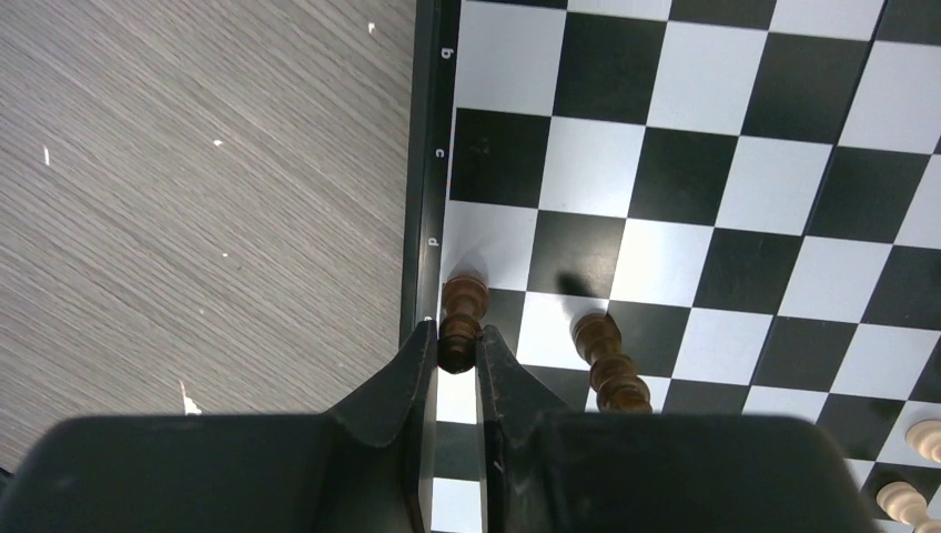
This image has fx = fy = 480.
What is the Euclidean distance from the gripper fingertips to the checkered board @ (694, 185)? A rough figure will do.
96 millimeters

